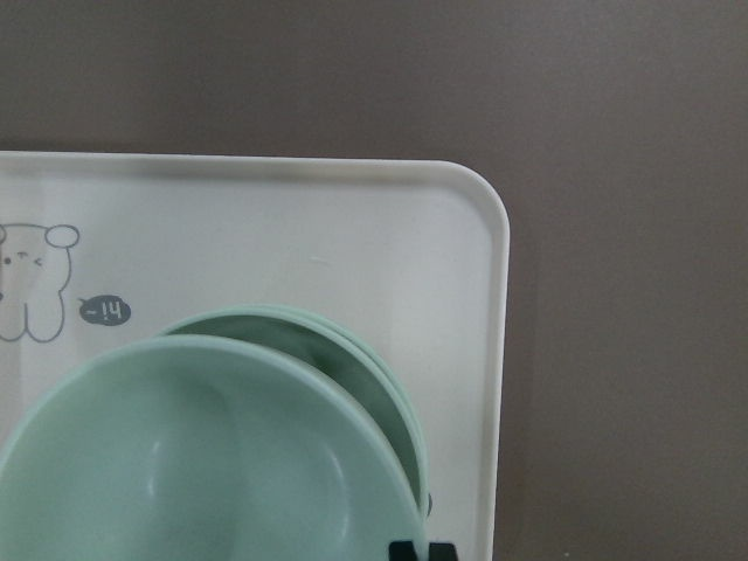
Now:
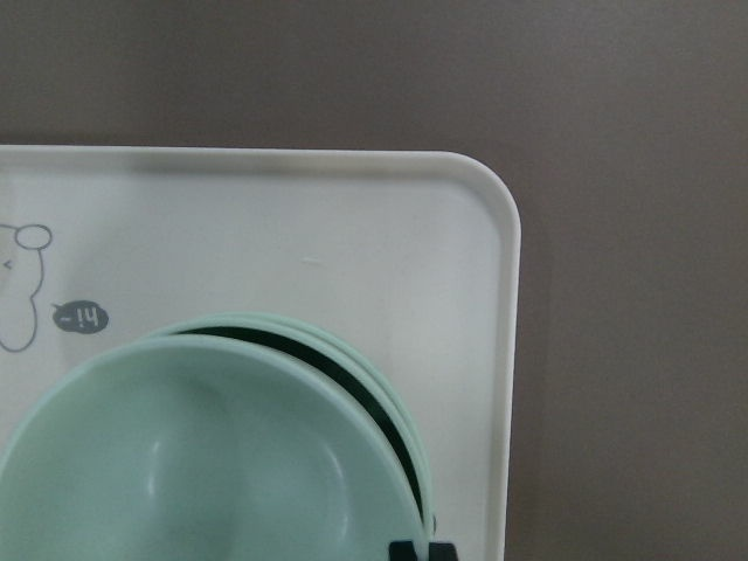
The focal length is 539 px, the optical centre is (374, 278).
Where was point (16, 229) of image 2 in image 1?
[46, 229]
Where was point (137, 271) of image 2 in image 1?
[157, 268]
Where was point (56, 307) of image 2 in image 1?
[82, 301]
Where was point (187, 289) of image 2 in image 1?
[203, 285]
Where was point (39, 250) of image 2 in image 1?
[67, 249]
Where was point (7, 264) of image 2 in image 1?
[37, 261]
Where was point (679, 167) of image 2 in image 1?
[655, 176]
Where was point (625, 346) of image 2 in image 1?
[605, 339]
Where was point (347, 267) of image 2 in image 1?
[351, 265]
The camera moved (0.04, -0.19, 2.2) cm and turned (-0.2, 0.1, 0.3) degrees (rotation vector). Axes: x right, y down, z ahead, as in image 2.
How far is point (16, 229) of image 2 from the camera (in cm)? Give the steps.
Match in image 1: (46, 229)
Lens distortion: small
Without the rotation = (46, 229) rotated by (0.2, -0.1, -0.3) degrees = (44, 229)
Disparity in x = 44 − 16 = 28 px
Pixels from centre = 44 − 374 = -330 px
Depth = (focal length × move right − pixels from centre × move ahead) / disparity = (539 × 0.04 − (-330) × 2.2) / 28 = (21.56 − (-726)) / 28 = 747.56 / 28 = 26.7 cm
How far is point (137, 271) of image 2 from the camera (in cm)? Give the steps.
Match in image 1: (157, 268)
Lens distortion: small
Without the rotation = (157, 268) rotated by (0.2, -0.1, -0.3) degrees = (156, 267)
Disparity in x = 156 − 137 = 19 px
Pixels from centre = 156 − 374 = -218 px
Depth = (focal length × move right − pixels from centre × move ahead) / disparity = (539 × 0.04 − (-218) × 2.2) / 19 = (21.56 − (-479.6)) / 19 = 501.16 / 19 = 26.4 cm
